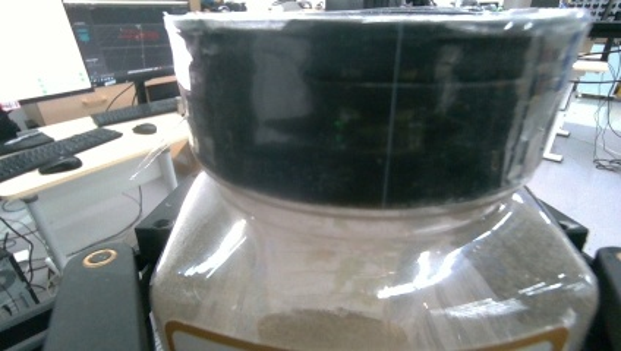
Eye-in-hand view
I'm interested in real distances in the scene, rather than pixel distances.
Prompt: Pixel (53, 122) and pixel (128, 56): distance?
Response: I get 62 cm.

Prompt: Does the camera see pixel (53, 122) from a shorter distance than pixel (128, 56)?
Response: no

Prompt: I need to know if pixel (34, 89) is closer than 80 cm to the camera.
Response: no

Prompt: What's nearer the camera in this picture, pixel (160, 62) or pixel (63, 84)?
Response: Pixel (63, 84) sits closer.

